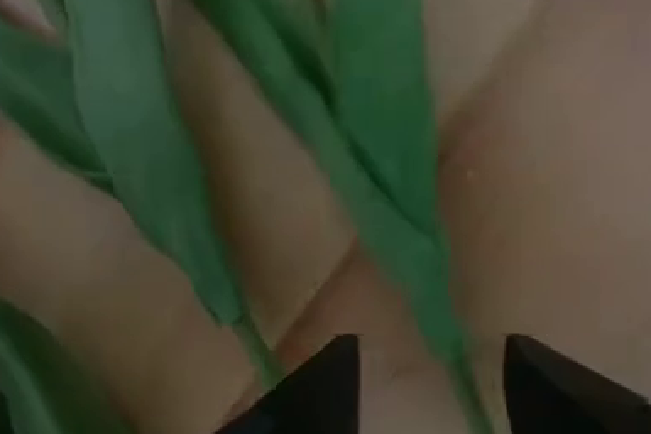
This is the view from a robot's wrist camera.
Does the tulip stem near (x=467, y=401) lie closer than 0.4 inches to the tips of the claw?
No.
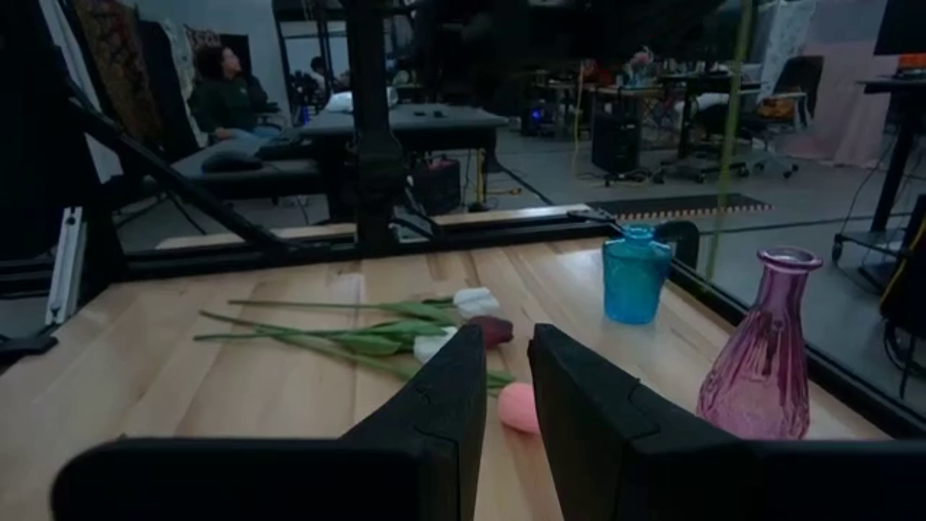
Does the teal vase lie closer than 30 inches to the tips of the claw?
Yes.
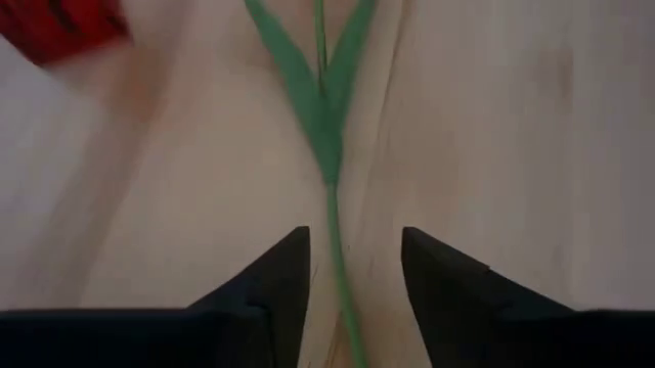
Does the stem near (x=336, y=221) lie closer than 1 inch to the tips of the claw?
No.
